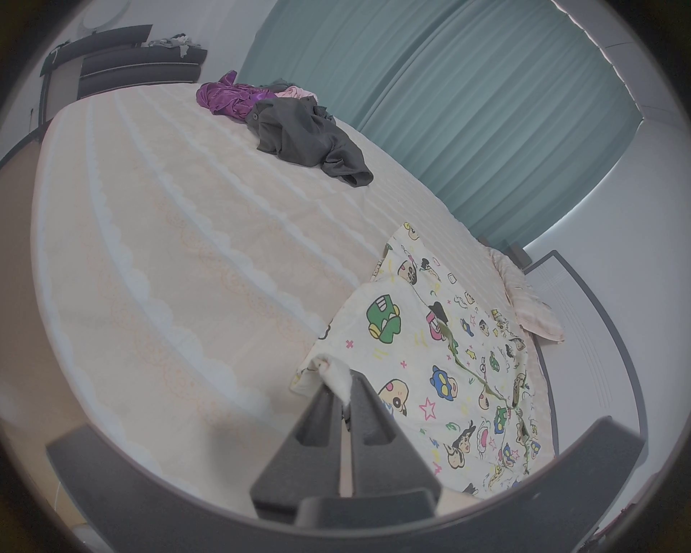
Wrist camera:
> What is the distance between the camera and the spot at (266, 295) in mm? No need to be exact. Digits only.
144
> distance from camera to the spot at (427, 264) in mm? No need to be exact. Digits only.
347
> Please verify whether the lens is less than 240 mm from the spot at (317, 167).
No
